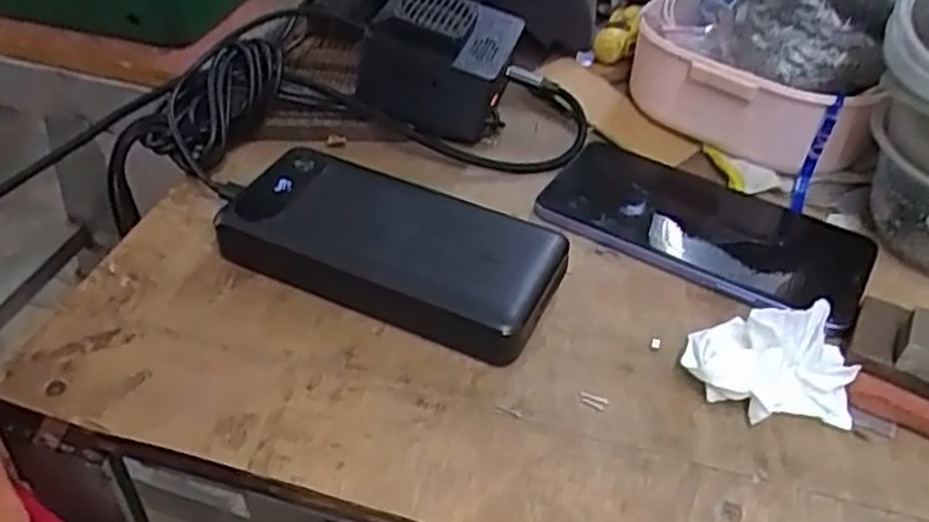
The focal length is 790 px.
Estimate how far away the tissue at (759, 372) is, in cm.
32.7
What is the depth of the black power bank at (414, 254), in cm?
37.3
